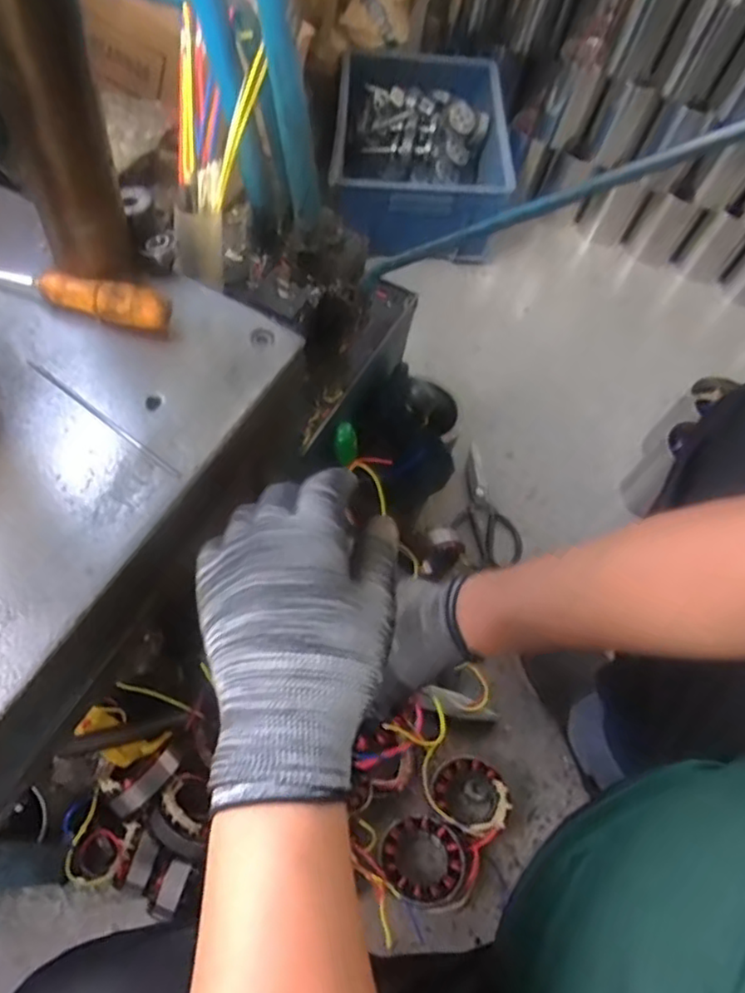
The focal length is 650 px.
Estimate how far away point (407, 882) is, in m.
0.698
